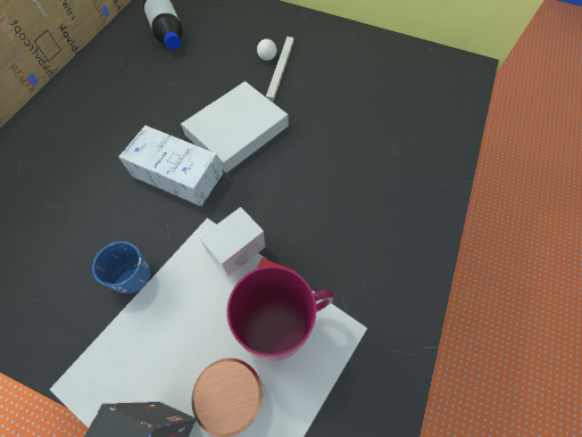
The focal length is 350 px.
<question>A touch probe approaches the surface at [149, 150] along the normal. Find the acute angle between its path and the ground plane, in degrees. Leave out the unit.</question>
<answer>90</answer>
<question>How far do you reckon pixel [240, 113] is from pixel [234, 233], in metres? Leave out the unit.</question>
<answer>0.249</answer>
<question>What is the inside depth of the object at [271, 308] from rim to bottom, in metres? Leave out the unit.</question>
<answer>0.105</answer>
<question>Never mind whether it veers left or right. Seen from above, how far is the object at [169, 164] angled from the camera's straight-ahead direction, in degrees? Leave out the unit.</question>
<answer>67</answer>
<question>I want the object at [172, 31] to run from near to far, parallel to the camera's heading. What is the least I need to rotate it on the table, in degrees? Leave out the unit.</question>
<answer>25</answer>
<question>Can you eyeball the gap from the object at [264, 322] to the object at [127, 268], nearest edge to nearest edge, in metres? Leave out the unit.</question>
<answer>0.146</answer>
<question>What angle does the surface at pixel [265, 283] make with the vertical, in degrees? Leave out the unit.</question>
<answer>2</answer>
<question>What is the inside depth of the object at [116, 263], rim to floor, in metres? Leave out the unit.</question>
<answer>0.047</answer>
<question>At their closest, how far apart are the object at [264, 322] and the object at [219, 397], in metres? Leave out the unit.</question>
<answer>0.012</answer>
